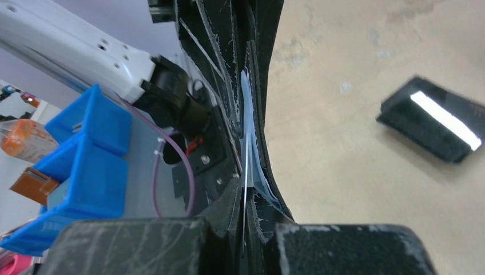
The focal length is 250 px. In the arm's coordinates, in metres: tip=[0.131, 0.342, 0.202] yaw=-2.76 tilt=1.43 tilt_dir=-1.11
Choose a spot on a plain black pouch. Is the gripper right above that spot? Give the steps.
Plain black pouch: at (437, 120)
Going straight down, the gripper lands at: (330, 242)
Offset right in the picture ≈ 0.139 m
Offset up in the picture ≈ 0.098 m
Picture right, in the arm's axes = (cos(yaw), sin(yaw)) = (cos(-2.76), sin(-2.76)) = (-0.928, -0.372)
Picture up, in the arm's axes = (-sin(yaw), cos(yaw)) = (0.372, -0.928)
Move = offset right × picture right + offset up × picture up = 0.139 × (-0.928, -0.372) + 0.098 × (0.372, -0.928) = (-0.093, -0.143) m
New position = tip + move = (0.131, 0.342) + (-0.093, -0.143) = (0.038, 0.199) m
Distance to move = √((-0.093)² + (-0.143)²) = 0.171 m
Lined up (within 0.02 m)? 0.171 ≥ 0.02, so no
